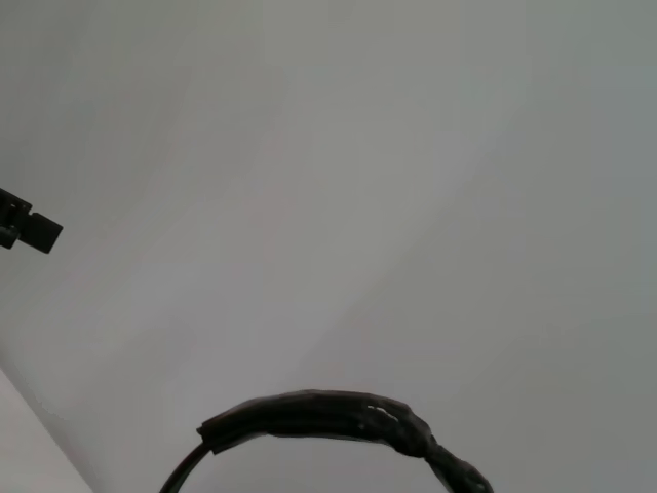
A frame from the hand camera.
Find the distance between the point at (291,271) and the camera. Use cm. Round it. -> 48
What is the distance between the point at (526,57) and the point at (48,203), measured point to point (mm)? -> 452
